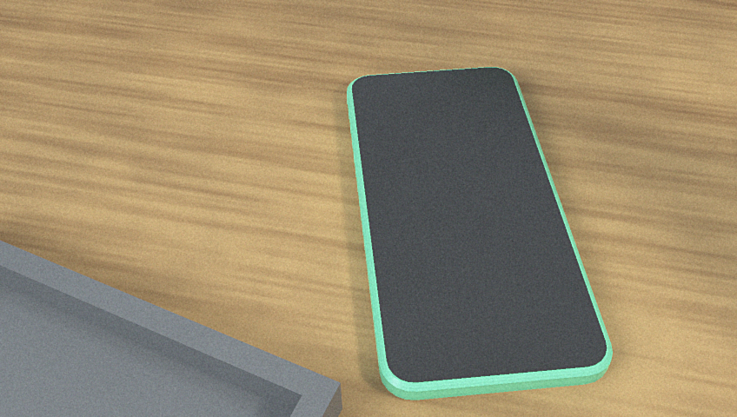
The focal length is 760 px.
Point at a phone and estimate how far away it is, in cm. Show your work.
Location: (467, 240)
Edge pixels: (364, 243), (565, 219)
Size in pixels = √((565 − 364)² + (243 − 219)²) = 202 px
True size ≈ 6.8 cm
Depth = focal length × true size ÷ size in pixels = 760 × 6.8 ÷ 202 = 25.6 cm
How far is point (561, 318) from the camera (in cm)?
22.9
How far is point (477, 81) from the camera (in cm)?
30.4
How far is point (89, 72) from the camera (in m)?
0.323
